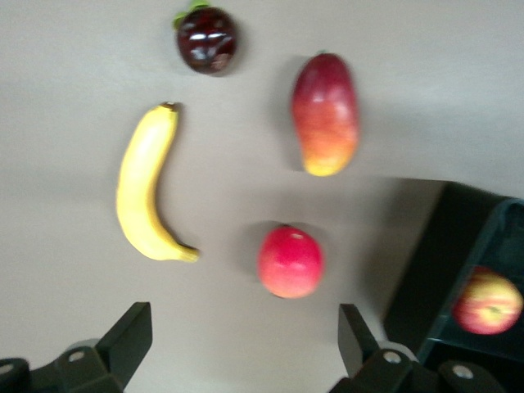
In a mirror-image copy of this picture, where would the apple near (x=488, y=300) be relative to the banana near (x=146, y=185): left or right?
left

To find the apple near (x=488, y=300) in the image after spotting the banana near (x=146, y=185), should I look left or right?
right

